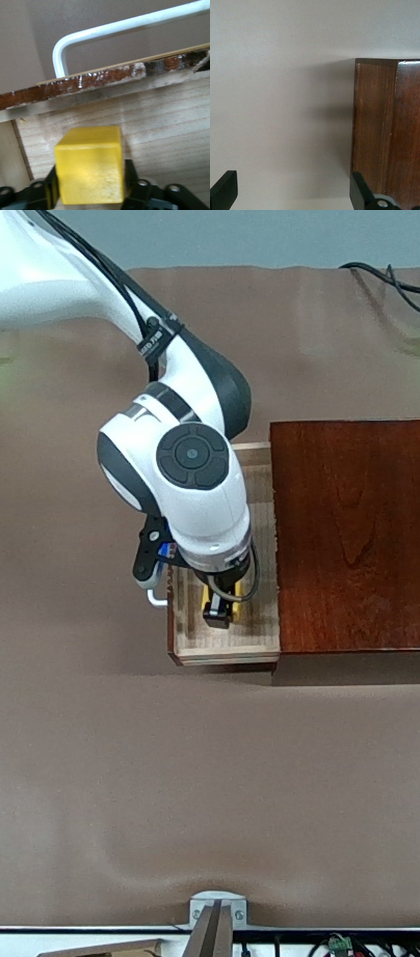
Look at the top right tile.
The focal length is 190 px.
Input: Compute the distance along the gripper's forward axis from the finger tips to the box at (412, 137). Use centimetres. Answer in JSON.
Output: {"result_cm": 14.0}
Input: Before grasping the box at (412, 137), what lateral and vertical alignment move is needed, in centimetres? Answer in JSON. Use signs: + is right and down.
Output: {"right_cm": 18.0, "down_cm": -0.5}
